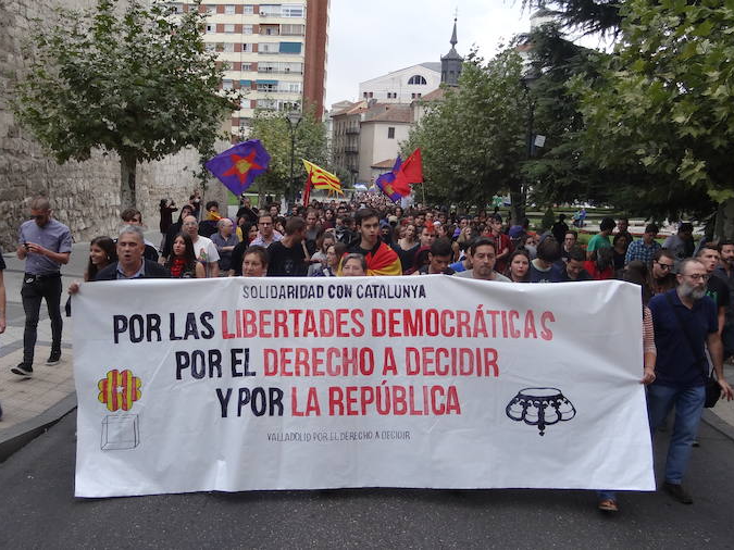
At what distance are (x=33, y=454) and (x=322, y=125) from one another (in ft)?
227

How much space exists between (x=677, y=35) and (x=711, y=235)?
8905 millimetres

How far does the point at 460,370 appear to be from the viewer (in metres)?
5.13

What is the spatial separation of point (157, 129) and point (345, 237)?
14.1 feet

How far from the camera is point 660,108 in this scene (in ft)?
32.7

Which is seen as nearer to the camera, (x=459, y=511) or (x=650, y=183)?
(x=459, y=511)

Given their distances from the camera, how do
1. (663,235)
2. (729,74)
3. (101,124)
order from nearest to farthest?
(729,74), (101,124), (663,235)

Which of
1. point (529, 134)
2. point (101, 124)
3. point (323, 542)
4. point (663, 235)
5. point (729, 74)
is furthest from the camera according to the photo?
point (663, 235)

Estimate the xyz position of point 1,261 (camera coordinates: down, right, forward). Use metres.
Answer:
(-0.11, -2.87, 6.06)

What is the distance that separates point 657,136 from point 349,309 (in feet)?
22.5

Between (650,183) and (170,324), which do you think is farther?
(650,183)

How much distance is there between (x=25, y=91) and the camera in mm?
16473

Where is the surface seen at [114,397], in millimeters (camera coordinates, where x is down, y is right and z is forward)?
(782, -1614, 4952)

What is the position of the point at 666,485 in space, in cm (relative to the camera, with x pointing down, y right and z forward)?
(145, 207, 545)

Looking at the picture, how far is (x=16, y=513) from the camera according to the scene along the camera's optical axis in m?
4.67

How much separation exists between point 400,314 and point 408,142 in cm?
5886

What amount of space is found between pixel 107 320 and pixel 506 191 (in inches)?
1074

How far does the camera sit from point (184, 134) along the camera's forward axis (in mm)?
14246

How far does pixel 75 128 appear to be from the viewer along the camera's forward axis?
46.2 ft

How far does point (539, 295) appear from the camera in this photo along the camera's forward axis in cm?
518

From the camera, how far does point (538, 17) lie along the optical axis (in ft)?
61.9

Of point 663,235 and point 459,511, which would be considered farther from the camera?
point 663,235

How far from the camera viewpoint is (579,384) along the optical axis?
512cm
